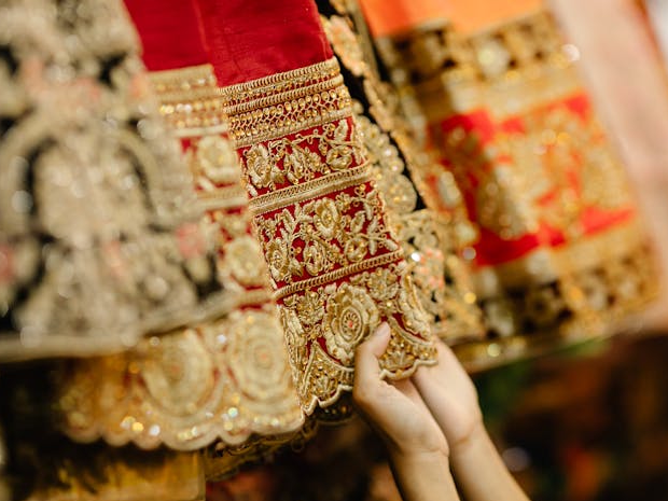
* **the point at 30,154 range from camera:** 78.7cm
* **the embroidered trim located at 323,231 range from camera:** 97.2cm
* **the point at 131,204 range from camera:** 82.1cm
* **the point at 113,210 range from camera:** 81.1cm
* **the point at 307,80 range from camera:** 97.7cm
